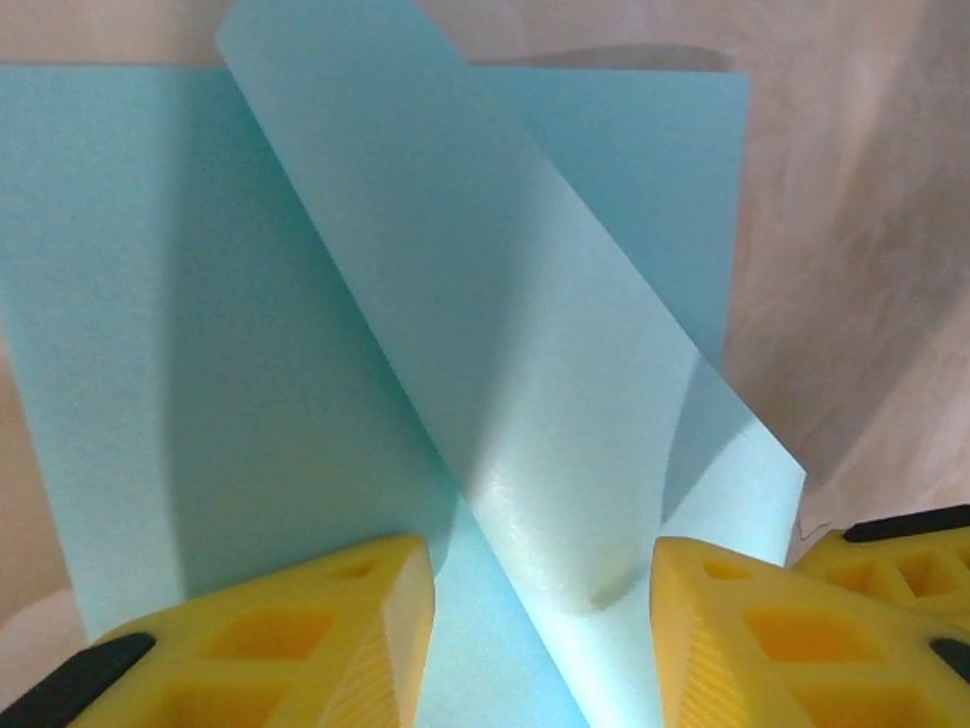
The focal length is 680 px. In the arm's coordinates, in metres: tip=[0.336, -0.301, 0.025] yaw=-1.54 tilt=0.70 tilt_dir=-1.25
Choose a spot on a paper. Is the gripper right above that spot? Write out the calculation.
Paper: pixel (561, 389)
Where the gripper would land: (537, 568)
Error right in the picture ≈ 0.001 m
Error up in the picture ≈ 0.027 m
Picture right, in the arm's axes = (cos(yaw), sin(yaw)) = (cos(-1.54), sin(-1.54)) = (0.031, -1.000)
Picture up, in the arm's axes = (-sin(yaw), cos(yaw)) = (1.000, 0.031)
Move = error right × picture right + error up × picture up = 0.001 × (0.031, -1.000) + 0.027 × (1.000, 0.031) = (0.027, 0.000) m
Goal = tip + move = (0.336, -0.301) + (0.027, 0.000) = (0.363, -0.301) m
Distance to move = √(0.027² + 0.000²) = 0.027 m
Lined up (within 0.02 m)? 0.027 ≥ 0.02, so no
